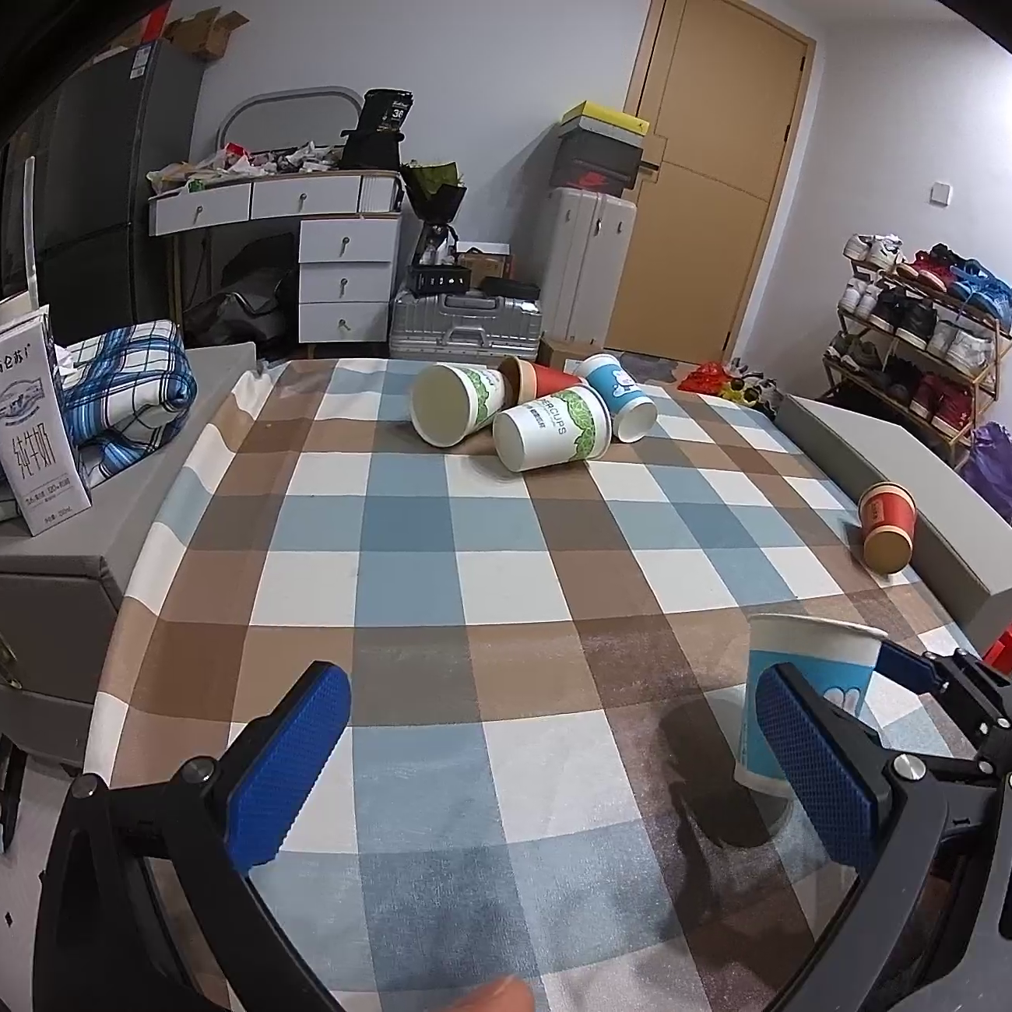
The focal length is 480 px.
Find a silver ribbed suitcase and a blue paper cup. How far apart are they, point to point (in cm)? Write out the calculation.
Silver ribbed suitcase: pixel (442, 328), depth: about 134.6 cm
Blue paper cup: pixel (632, 409), depth: about 45.8 cm
Difference across the image: about 65.1 cm
Depth difference = 134.6 - 45.8 = 88.8 cm
Distance = sqrt(difference across the image^2 + depth difference^2) = sqrt(65.1^2 + 88.8^2) = 110.1 cm
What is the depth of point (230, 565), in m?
0.254
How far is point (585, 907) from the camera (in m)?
0.154
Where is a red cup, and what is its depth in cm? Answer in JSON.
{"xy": [887, 511], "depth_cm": 39.6}
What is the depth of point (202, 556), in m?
0.252
